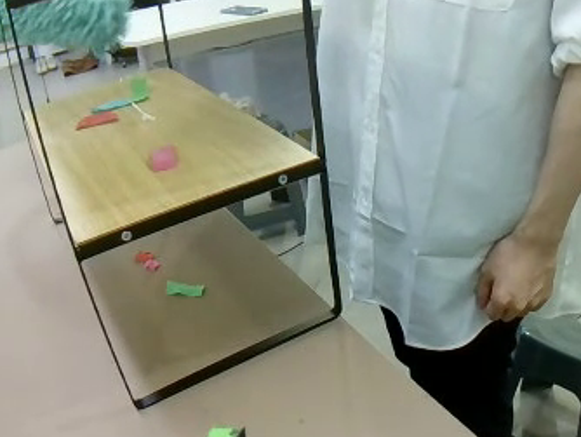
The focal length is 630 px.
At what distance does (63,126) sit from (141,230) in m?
0.286

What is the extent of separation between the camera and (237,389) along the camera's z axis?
20.38 inches

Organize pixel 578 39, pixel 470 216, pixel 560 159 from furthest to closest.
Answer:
1. pixel 470 216
2. pixel 560 159
3. pixel 578 39

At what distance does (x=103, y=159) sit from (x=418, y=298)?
408mm

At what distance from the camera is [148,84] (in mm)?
760

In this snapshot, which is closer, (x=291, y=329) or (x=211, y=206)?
(x=211, y=206)

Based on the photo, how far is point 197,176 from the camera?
502 mm

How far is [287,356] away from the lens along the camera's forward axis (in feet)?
1.790

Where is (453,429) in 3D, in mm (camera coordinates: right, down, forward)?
(122, 161, 449)

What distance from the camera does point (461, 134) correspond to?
0.635m

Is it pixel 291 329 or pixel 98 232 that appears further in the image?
pixel 291 329

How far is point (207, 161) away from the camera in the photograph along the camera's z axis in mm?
527

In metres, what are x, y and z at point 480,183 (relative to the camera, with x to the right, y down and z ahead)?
(0.203, -0.039, 0.652)

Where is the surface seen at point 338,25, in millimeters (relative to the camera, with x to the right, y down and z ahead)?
(52, -228, 716)

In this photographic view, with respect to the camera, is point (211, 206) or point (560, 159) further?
point (560, 159)

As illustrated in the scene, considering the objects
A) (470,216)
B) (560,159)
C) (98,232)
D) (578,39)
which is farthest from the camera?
(470,216)

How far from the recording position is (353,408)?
1.580 feet

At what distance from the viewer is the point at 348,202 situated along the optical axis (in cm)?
78.6

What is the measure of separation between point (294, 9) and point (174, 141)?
156.8cm

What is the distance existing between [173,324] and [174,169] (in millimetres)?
169

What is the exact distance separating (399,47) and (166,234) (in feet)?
1.159

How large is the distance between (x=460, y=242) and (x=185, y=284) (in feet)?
1.013

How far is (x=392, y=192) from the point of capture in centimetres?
72.8
